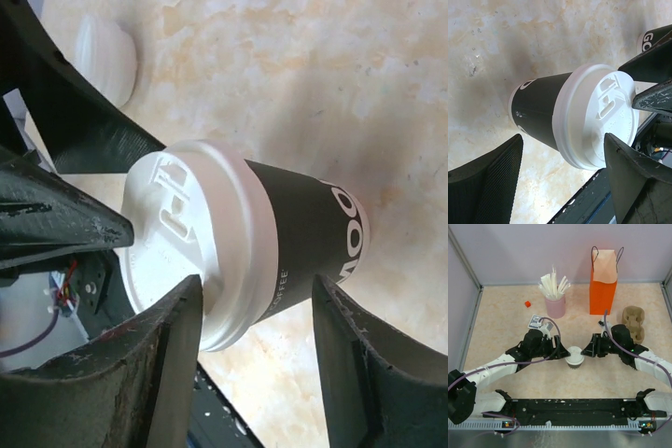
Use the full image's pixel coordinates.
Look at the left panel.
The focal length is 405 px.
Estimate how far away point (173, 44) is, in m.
0.358
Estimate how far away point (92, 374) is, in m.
0.061
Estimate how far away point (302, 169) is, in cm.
26.7
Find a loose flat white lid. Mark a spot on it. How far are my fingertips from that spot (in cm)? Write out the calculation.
Where the fingertips would meet: pixel (258, 282), depth ≈ 14.9 cm
Loose flat white lid: pixel (107, 56), depth ≈ 37.4 cm
Ahead = object depth - fingertip depth = 37.4 - 14.9 = 22.5 cm
Right of the fingertips ≈ -14.7 cm
Down from the fingertips ≈ -18.0 cm
Distance = √(ahead² + right² + down²) = √(22.5² + (-14.7)² + (-18.0)²) = 32.3 cm
